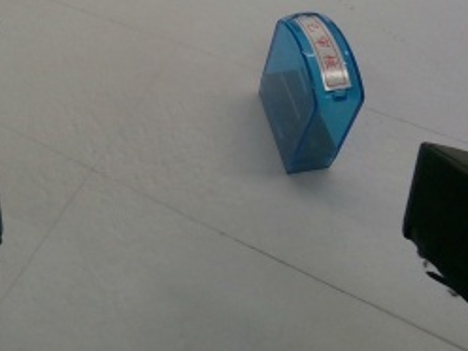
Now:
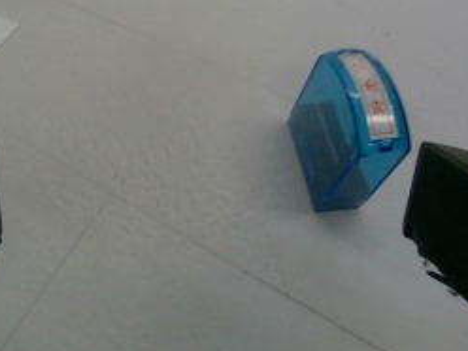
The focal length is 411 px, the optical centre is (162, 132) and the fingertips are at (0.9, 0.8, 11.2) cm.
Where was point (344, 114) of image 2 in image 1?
[303, 75]
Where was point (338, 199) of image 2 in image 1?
[307, 158]
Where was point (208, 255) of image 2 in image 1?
[186, 220]
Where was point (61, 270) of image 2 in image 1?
[45, 243]
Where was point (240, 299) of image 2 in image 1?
[218, 258]
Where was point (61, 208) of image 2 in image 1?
[44, 186]
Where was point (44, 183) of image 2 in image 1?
[27, 165]
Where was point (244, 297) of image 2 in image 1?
[221, 256]
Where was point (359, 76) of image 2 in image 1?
[313, 34]
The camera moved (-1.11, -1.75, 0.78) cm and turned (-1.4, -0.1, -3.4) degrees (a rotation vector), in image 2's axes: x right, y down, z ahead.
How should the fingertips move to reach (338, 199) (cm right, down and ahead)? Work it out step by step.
Same point in image 1: (307, 158)
Lens distortion: small
Without the rotation = (307, 158) rotated by (1.4, 0.1, 3.4) degrees = (306, 157)
Shift in y = 157 - 199 = -42 px
Pixels from centre = 157 - 132 = 25 px
Depth = (focal length × move down - pixels from centre × move ahead) / shift = (411 × (-1.75) - 25 × 0.78) / (-42) = (-719.25 - 19.5) / (-42) = -738.75 / (-42) = 17.6 cm
Right of the camera = (x - centre x) × depth / focal length = (338 - 162) × 17.6 / 411 = 7.5 cm
Down from the camera = (y - centre y) × depth / focal length = (199 - 132) × 17.6 / 411 = 2.9 cm
Offset = (right, down, depth) - fingertips = (7.5, 2.9, 17.6) - (0.9, 0.8, 11.2) = (6.6, 2.1, 6.4) cm
Would closing now pinch that exact spot? no
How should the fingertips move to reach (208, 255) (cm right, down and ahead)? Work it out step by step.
Same point in image 1: (186, 220)
Lens distortion: small
Without the rotation = (186, 220) rotated by (1.4, 0.1, 3.4) degrees = (182, 211)
Shift in y = 211 - 255 = -44 px
Pixels from centre = 211 - 132 = 79 px
Depth = (focal length × move down - pixels from centre × move ahead) / shift = (411 × (-1.75) - 79 × 0.78) / (-44) = (-719.25 - 61.62) / (-44) = -780.87 / (-44) = 17.7 cm
Right of the camera = (x - centre x) × depth / focal length = (208 - 162) × 17.7 / 411 = 2.0 cm
Down from the camera = (y - centre y) × depth / focal length = (255 - 132) × 17.7 / 411 = 5.3 cm
Offset = (right, down, depth) - fingertips = (2.0, 5.3, 17.7) - (0.9, 0.8, 11.2) = (1.1, 4.5, 6.5) cm
Would closing now pinch that exact spot? no
